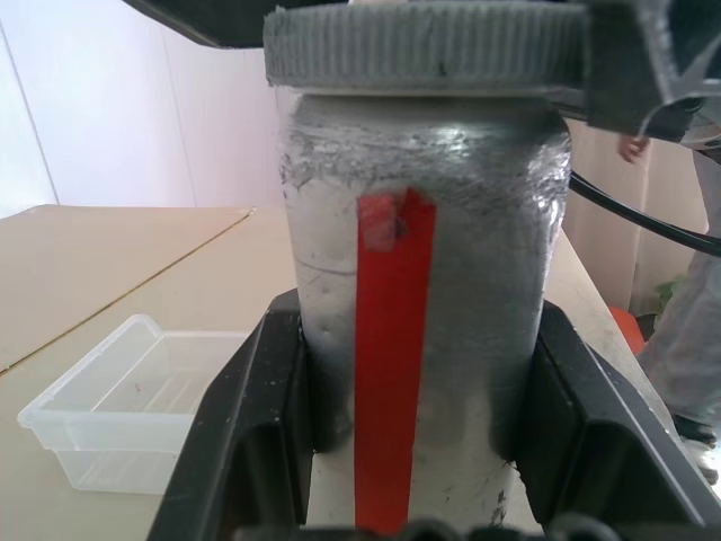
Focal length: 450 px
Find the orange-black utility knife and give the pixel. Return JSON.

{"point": null}

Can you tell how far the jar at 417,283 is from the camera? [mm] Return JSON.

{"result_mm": 60}

